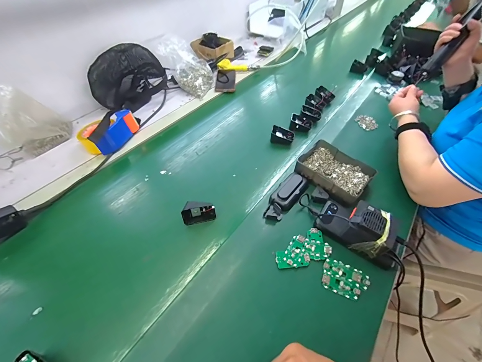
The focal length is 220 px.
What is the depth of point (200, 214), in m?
0.463
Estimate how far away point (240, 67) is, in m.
0.928
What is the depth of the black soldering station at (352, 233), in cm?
42.9
